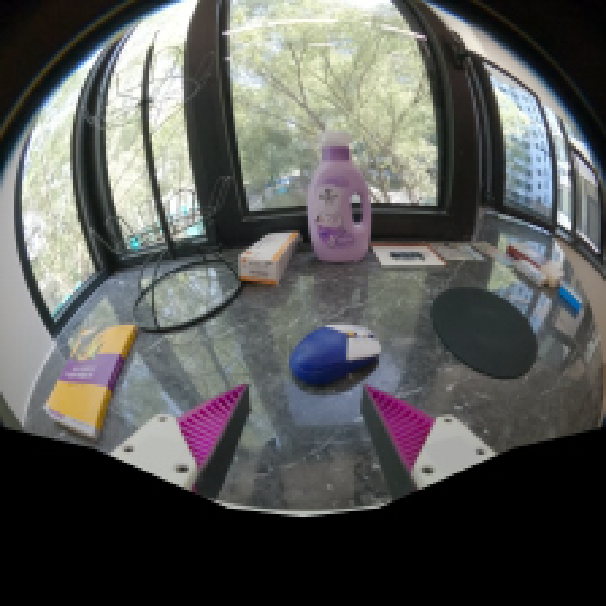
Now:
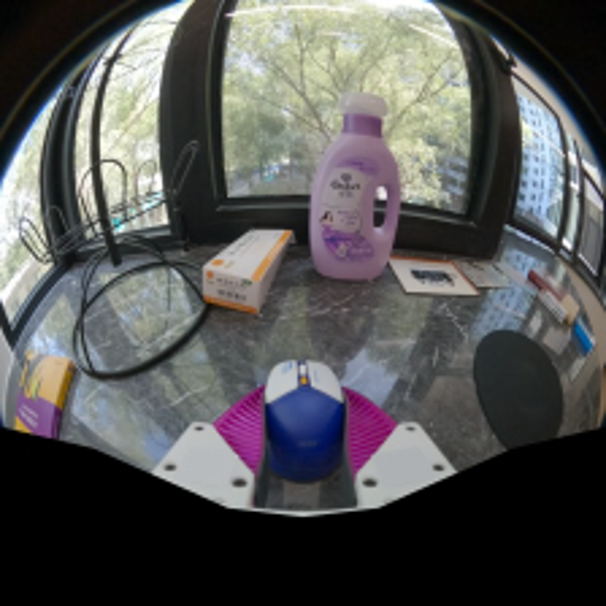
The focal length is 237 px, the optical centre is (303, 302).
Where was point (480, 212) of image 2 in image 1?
[448, 201]
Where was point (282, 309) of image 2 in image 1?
[294, 282]
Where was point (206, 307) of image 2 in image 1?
[242, 283]
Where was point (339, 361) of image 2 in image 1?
[329, 305]
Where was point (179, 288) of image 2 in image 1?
[220, 276]
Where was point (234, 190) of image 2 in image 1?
[251, 204]
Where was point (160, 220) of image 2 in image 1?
[199, 231]
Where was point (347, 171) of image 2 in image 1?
[328, 187]
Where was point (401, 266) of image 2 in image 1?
[382, 250]
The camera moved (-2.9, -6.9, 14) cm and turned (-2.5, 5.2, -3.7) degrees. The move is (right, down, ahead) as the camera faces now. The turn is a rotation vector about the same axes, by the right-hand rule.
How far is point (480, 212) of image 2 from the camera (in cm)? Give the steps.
In image 1: (448, 201)
Lens distortion: too large to triangulate
Estimated depth ≈ 37.8 cm
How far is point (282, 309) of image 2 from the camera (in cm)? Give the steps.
In image 1: (294, 282)
Lens distortion: small
Without the rotation = (294, 282) rotated by (2.5, -5.2, 3.7) degrees = (274, 270)
Disparity in y = 270 − 309 = -39 px
Pixels from centre = 270 − 302 = -32 px
Depth = (focal length × move down − pixels from centre × move ahead) ÷ disparity = (237 × (-6.9) − (-32) × 14) ÷ (-39) = (-1635.3 − (-448)) ÷ (-39) = -1187.3 ÷ (-39) = 30.4 cm
